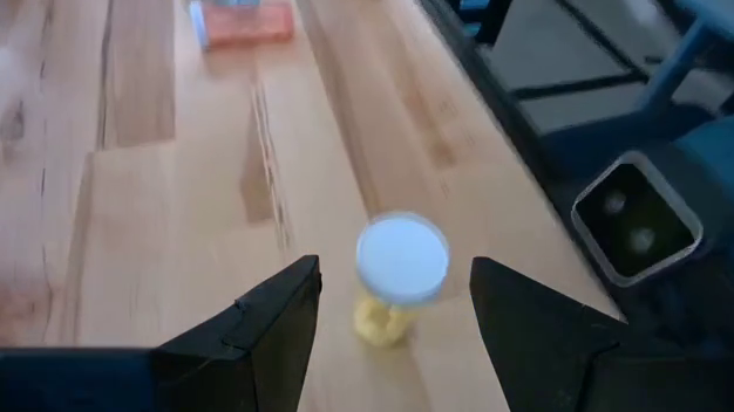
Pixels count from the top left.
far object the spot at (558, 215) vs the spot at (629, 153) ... the spot at (558, 215)
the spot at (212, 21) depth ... 239mm
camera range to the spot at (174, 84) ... 228mm
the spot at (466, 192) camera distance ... 197mm
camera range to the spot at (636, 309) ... 165mm
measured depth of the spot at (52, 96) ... 217mm
